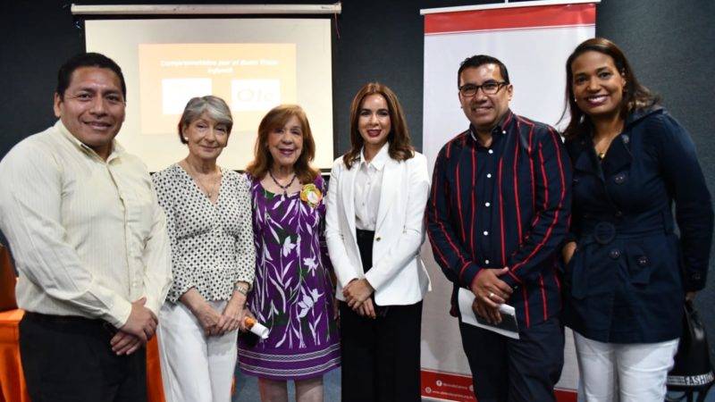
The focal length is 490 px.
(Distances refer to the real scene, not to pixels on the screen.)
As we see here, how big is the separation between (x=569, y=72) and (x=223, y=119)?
1.37 m

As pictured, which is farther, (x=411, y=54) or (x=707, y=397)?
(x=411, y=54)

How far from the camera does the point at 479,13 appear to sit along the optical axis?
305 centimetres

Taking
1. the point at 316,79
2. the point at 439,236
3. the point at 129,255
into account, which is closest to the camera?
the point at 129,255

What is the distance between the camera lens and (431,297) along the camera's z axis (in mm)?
3174

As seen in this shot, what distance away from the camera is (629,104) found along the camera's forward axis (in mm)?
1757

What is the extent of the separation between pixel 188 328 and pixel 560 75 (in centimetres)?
244

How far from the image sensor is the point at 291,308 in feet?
7.10

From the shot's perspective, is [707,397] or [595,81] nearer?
[595,81]

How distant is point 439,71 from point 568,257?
167 cm

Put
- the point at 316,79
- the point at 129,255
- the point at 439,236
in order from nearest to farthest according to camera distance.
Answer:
the point at 129,255, the point at 439,236, the point at 316,79

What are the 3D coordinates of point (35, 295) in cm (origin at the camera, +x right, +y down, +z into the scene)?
(-94, 27, 144)

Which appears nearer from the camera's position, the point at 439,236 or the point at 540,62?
the point at 439,236

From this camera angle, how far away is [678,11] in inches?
116

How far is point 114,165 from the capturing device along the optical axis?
1.63m

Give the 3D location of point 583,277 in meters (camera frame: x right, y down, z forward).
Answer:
(0.80, 0.27, 1.76)

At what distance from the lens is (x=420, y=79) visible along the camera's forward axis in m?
4.09

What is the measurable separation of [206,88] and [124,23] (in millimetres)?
802

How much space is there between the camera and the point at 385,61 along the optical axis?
161 inches

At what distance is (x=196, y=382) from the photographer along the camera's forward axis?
6.40 ft

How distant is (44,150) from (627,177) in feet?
6.07

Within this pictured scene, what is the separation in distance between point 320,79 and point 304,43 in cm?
31

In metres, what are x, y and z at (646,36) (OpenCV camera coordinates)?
(1.86, -1.06, 3.19)
